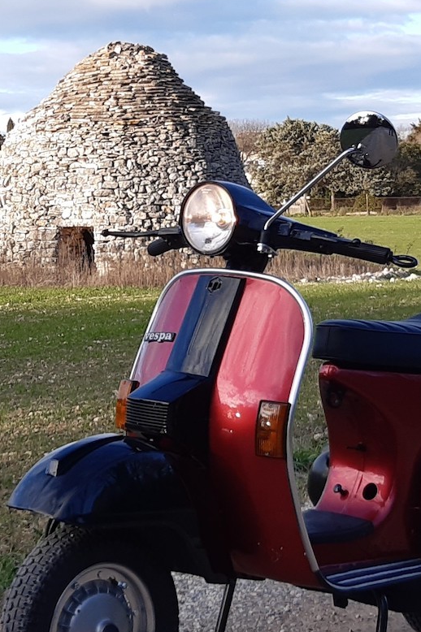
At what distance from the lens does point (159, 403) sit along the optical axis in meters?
3.32

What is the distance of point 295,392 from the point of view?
3.23 metres

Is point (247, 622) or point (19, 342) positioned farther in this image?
point (19, 342)

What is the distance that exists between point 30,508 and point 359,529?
1.18m

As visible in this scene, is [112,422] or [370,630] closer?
[370,630]

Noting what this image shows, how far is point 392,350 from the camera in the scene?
3.65 meters

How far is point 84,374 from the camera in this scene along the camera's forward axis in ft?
34.5

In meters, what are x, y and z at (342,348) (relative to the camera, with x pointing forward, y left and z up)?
(3.59, -0.46, -0.11)

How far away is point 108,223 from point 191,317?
21470 mm

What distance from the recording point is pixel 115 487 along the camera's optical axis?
310cm

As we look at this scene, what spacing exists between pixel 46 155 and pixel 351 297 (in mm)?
10179

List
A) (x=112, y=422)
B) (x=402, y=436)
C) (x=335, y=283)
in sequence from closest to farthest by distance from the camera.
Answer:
1. (x=402, y=436)
2. (x=112, y=422)
3. (x=335, y=283)

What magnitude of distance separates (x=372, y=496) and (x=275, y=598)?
919mm

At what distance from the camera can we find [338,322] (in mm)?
3640

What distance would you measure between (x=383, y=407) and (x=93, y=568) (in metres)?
1.16

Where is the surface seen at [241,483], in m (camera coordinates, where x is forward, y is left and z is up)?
(3.33, -0.10, -0.53)

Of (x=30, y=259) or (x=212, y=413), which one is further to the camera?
(x=30, y=259)

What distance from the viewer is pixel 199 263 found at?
23211mm

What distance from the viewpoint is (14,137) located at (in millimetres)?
26413

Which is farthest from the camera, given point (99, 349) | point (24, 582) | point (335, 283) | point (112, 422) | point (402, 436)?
point (335, 283)

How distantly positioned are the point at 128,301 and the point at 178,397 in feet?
51.6

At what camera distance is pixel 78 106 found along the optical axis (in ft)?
83.4

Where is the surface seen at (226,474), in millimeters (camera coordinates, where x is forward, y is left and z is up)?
(3359, -51, -504)
